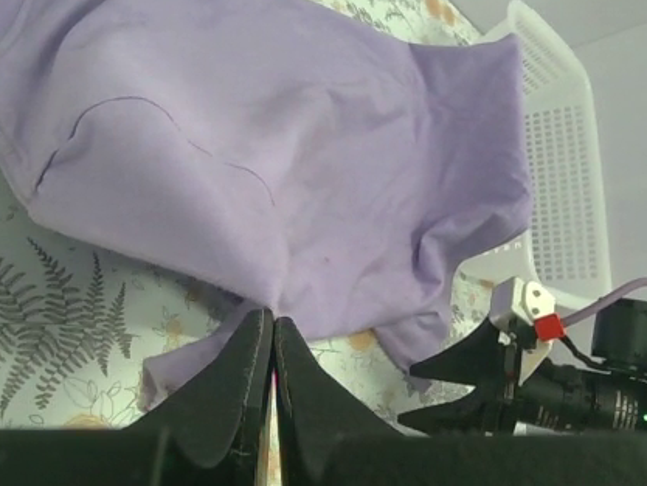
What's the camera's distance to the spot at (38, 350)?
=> Approximately 340 millimetres
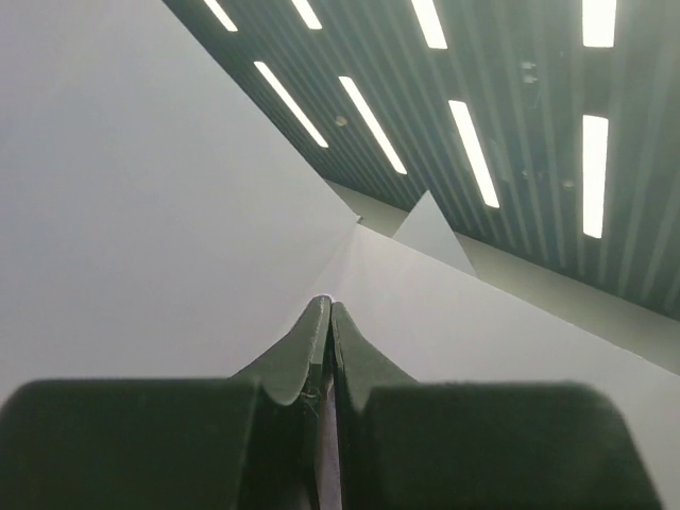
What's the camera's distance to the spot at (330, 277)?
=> Approximately 1277 millimetres
